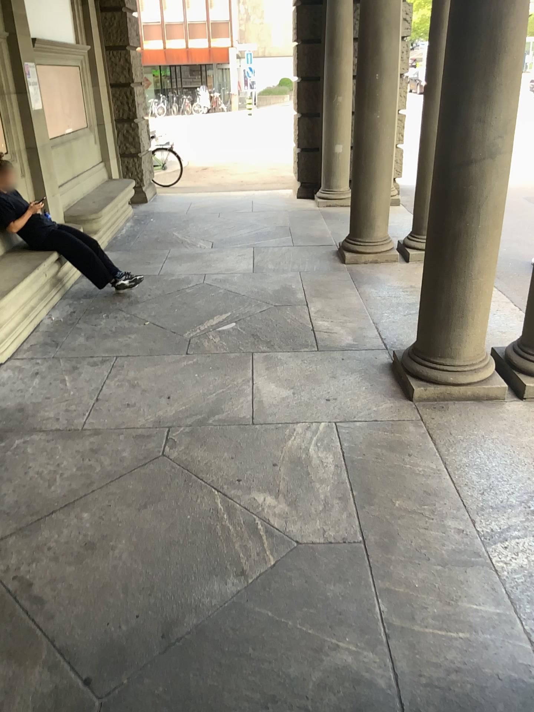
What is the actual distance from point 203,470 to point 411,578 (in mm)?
1185

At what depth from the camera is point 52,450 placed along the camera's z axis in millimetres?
3279

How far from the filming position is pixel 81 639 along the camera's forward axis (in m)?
2.17

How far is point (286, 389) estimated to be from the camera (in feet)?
12.7

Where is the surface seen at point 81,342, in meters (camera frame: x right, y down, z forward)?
(-1.44, -0.05, 4.62)

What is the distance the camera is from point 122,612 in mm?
2273

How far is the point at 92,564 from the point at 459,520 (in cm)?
163

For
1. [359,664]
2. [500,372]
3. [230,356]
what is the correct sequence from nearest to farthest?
[359,664] < [500,372] < [230,356]

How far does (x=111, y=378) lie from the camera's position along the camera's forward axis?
406cm

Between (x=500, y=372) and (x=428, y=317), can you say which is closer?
(x=428, y=317)

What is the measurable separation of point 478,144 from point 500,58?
0.42 meters

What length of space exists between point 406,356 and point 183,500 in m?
1.71

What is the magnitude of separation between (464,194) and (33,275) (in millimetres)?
3287

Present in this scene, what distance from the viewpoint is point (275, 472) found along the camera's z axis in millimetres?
3062

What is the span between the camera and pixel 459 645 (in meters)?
2.12

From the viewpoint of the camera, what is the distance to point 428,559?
2.49m

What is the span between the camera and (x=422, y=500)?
283 cm

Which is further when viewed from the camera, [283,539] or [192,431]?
[192,431]

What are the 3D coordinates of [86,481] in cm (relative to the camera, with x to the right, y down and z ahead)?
(-91, 68, 302)

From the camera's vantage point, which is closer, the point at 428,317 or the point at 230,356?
the point at 428,317

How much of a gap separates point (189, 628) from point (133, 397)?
1.86 meters

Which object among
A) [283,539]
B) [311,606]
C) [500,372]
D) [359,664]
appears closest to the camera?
[359,664]

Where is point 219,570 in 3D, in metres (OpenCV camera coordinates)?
(-0.19, 0.92, 2.46)
